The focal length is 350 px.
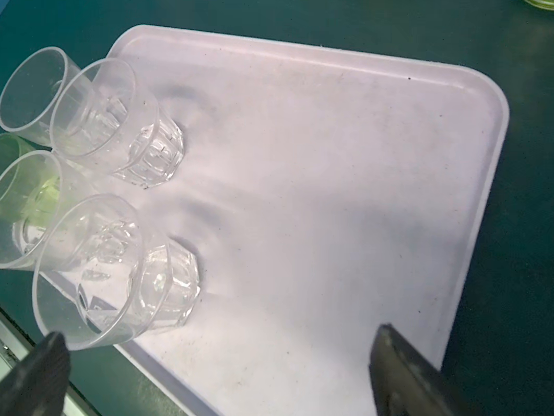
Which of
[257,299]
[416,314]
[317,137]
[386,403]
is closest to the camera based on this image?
[386,403]

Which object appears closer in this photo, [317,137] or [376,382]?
[376,382]

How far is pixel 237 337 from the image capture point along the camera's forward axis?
0.849 feet

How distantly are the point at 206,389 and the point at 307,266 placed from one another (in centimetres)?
10.4

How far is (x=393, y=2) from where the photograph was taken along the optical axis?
0.977 ft

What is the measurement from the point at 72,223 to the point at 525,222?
28.1cm

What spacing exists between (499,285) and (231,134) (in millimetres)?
202

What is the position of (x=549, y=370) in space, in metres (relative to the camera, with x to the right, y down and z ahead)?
(0.131, 0.072, 0.220)

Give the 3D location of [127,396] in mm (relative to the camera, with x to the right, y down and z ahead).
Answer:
(-114, 131, 273)

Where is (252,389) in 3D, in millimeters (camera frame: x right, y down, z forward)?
(-18, 107, 248)

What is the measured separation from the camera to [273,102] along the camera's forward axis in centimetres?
30.1

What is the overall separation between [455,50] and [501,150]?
0.08 meters

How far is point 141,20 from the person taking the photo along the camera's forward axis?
390 mm

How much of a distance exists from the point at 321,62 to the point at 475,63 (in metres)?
0.11

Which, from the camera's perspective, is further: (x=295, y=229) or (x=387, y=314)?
(x=295, y=229)

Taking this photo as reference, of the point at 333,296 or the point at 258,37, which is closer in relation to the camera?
the point at 333,296

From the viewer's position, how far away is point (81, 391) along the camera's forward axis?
0.930ft

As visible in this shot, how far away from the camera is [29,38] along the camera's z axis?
0.46 m

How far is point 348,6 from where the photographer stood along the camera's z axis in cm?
30.9

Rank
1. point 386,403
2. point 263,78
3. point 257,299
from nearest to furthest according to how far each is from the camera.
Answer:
1. point 386,403
2. point 257,299
3. point 263,78

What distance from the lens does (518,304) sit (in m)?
0.23

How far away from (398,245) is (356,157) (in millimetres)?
63

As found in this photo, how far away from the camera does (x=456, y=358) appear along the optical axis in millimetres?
229
